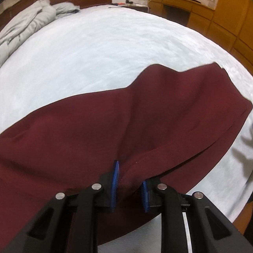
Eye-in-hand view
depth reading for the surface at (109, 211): 6 cm
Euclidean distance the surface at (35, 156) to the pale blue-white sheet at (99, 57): 30 cm
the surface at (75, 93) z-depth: 24 cm
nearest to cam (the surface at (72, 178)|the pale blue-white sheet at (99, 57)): The surface at (72, 178)
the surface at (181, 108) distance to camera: 17 cm
